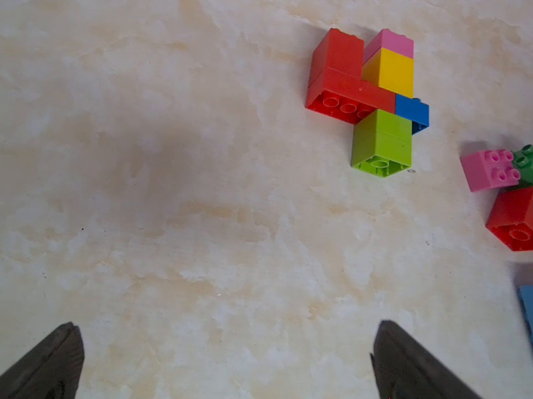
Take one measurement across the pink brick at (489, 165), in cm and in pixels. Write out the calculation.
Physical size ≈ 3.1 cm
Edge pixels: (487, 150), (493, 187)
Size in the image = sqrt((493 - 487)^2 + (187 - 150)^2) = 37 px
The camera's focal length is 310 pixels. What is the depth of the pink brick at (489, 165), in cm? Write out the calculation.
Distance from the camera = focal length * physical size / size in the image = 310 * 3.1 / 37 = 26.0 cm
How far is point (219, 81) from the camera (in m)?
0.26
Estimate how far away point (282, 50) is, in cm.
27.9
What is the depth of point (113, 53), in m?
0.24
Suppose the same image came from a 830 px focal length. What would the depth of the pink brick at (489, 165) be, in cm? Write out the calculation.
Distance from the camera = focal length * physical size / size in the image = 830 * 3.1 / 37 = 69.5 cm
